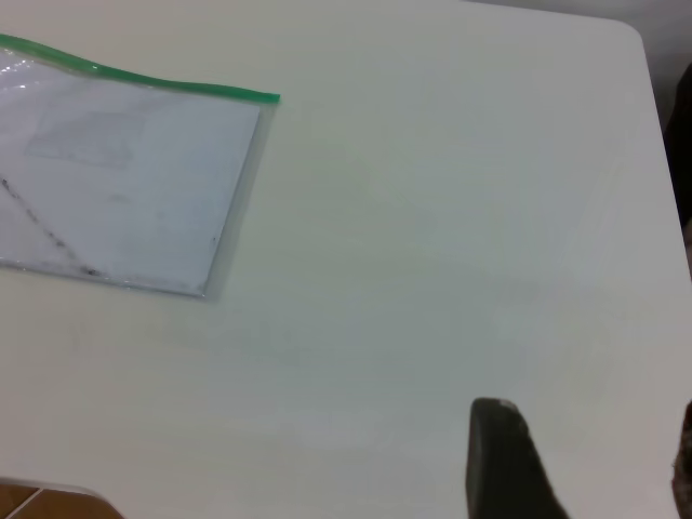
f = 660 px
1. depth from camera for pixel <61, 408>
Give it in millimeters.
about 474 millimeters
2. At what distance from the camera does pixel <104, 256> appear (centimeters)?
about 53.6 centimeters
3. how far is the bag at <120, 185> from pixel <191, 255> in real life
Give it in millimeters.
about 97 millimeters
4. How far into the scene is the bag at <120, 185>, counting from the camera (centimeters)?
about 57.3 centimeters
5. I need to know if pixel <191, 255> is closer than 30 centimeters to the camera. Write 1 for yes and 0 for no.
0
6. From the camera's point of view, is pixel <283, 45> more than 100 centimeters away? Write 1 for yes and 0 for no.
0
